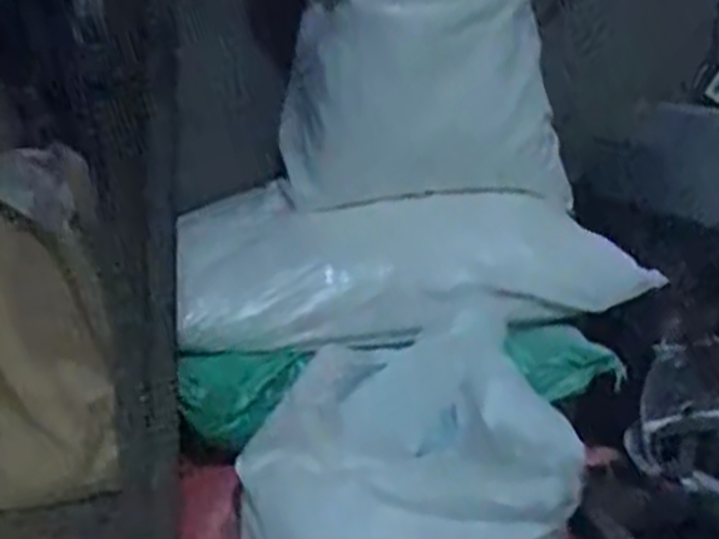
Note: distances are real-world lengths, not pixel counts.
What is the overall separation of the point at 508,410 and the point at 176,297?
1.301 ft

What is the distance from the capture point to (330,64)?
1137mm

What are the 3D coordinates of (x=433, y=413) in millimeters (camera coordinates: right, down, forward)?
(87, 170, 1079)

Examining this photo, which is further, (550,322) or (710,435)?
(710,435)

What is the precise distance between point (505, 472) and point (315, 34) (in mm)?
573

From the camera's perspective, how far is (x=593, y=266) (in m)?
1.29

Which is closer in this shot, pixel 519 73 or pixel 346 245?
pixel 346 245

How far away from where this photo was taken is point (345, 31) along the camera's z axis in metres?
1.12

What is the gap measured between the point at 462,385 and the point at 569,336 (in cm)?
19.0

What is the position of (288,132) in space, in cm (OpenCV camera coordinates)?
(-8.8, -17.0, 114.3)

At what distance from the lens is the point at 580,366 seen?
1210mm

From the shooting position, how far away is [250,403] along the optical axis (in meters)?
1.05

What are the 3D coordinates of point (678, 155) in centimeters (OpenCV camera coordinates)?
(61.0, -21.9, 172.6)

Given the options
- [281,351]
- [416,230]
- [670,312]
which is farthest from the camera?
[670,312]

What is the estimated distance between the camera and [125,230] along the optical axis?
3.045ft

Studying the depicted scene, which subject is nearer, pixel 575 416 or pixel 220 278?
pixel 220 278

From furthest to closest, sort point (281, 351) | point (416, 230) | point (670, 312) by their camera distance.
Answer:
point (670, 312) > point (416, 230) > point (281, 351)

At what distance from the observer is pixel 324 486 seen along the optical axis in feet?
3.15

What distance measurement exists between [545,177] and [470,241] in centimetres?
14.9

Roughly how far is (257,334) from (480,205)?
0.35 metres

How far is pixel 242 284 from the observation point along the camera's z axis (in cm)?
110.0

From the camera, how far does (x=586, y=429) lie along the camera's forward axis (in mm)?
1285

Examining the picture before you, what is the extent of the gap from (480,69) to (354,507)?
607mm
